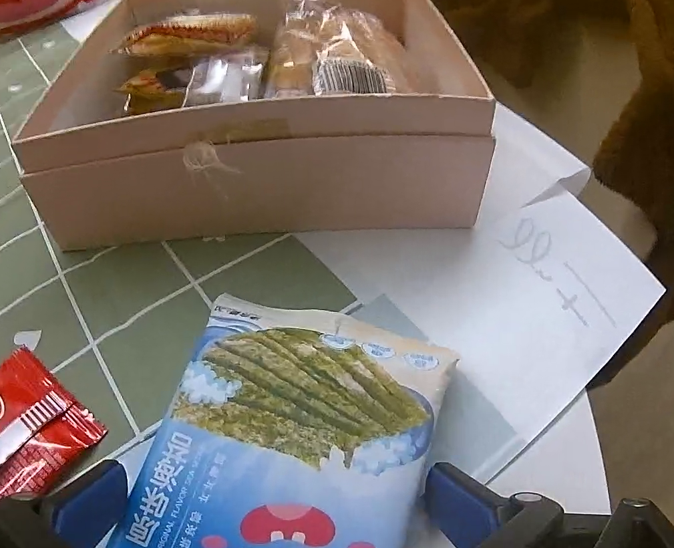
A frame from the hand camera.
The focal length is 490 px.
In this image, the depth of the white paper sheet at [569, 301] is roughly 20 cm.
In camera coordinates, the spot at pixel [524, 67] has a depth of 56 cm.
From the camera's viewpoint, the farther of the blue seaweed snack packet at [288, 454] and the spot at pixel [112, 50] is the spot at pixel [112, 50].
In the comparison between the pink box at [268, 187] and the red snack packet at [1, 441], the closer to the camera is the red snack packet.
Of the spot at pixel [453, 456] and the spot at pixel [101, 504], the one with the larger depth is the spot at pixel [453, 456].
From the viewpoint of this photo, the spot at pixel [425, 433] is 15 cm away.
